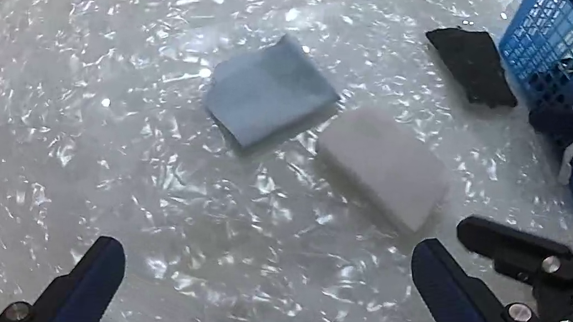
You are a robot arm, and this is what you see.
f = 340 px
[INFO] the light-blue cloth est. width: 8.7 cm
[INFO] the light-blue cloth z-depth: 25.1 cm
